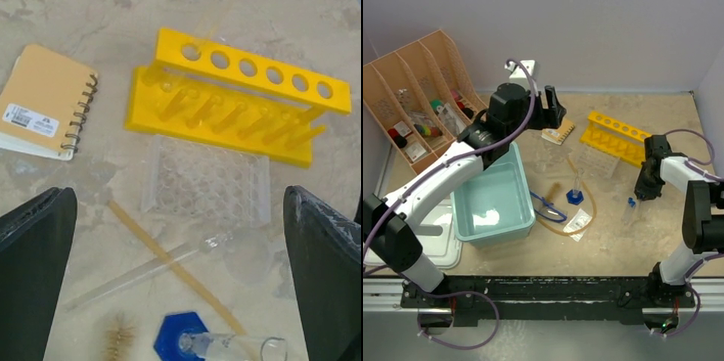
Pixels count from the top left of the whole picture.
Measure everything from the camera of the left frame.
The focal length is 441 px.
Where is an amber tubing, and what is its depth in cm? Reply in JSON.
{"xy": [170, 263], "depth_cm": 44.1}
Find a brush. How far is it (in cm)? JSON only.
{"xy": [120, 338], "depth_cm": 39.7}
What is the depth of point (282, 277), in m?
0.483
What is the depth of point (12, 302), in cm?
9.8
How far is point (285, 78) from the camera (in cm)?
47.4
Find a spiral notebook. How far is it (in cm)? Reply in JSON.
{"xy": [42, 100], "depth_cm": 44.1}
